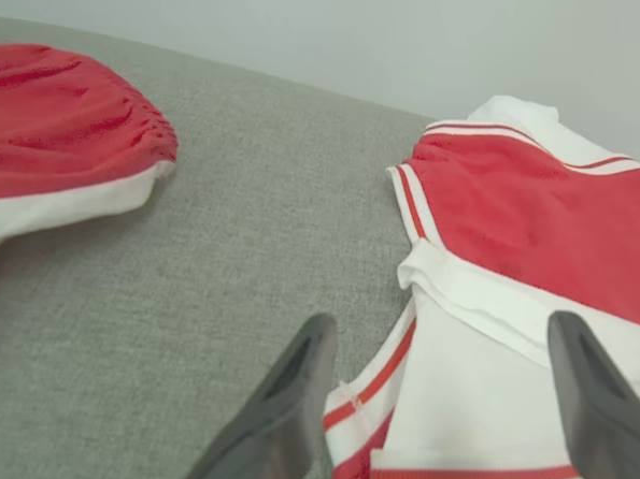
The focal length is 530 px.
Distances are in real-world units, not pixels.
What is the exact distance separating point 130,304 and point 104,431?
0.047m

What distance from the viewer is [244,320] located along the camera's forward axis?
0.610 feet

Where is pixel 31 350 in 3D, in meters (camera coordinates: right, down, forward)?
(-0.083, 0.033, 0.169)

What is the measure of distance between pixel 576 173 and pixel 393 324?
0.551 feet

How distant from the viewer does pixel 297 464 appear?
0.287 feet

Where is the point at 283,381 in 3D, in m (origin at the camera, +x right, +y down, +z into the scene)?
(-0.006, 0.025, 0.093)

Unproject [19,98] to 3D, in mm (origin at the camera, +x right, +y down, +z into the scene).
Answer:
(-106, -50, 222)

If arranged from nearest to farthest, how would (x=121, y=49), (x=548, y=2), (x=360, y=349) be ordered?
(x=360, y=349) → (x=121, y=49) → (x=548, y=2)

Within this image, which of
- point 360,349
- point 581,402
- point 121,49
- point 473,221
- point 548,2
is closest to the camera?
point 581,402

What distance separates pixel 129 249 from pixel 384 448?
11.9 centimetres

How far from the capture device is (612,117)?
510mm

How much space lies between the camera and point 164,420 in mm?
154

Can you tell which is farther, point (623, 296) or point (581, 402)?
point (623, 296)

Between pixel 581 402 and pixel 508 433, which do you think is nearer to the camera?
pixel 581 402

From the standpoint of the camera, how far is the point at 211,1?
52.0cm

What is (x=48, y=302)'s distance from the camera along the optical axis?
184mm

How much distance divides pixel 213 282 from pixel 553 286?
0.136m

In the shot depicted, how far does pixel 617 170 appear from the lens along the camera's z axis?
291 millimetres

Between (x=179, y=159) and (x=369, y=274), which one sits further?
(x=179, y=159)

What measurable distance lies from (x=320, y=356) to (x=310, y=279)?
10.5cm

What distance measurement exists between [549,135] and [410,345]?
0.701ft

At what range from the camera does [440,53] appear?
0.508m

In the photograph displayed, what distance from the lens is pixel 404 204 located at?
24.4cm
